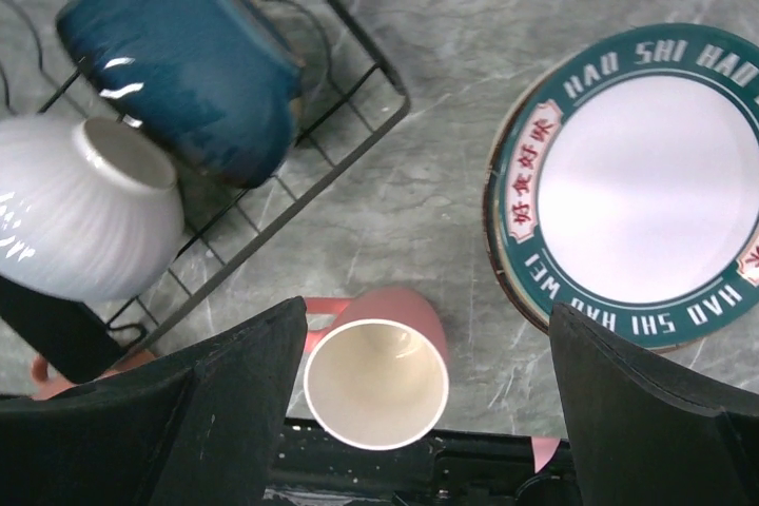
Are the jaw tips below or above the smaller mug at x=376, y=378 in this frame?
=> In the frame, the jaw tips are above the smaller mug at x=376, y=378.
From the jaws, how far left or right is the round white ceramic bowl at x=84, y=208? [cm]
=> Something like 18.0 cm left.
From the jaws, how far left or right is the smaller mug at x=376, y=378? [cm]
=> Something like 3.9 cm left.
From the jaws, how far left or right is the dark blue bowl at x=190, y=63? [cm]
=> Something like 10.8 cm left.
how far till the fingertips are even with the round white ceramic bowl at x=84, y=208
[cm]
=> About 8.5 cm along the axis.
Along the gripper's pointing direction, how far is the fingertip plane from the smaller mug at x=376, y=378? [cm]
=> Around 5.2 cm forward.
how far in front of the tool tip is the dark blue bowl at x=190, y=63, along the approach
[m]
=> Around 0.114 m to go.
